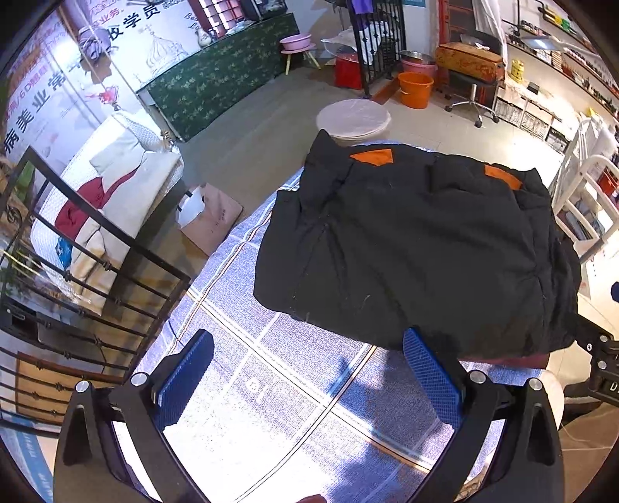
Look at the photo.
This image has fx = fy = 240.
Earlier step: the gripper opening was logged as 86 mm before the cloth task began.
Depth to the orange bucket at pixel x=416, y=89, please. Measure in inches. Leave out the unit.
54.8
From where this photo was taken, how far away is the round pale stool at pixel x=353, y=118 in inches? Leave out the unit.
33.7
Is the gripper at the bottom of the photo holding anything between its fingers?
No, its fingers are open with nothing held between them.
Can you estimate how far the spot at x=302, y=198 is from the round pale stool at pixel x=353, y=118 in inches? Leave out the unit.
30.7
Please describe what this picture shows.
A black garment with orange patches lies on a blue and white patterned cloth in front of an open gripper, in a room with a white sofa, black railings, an orange bucket and shelves of items.
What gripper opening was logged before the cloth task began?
The logged gripper opening was 86 mm.
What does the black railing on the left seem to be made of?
It seems to be made of metal.
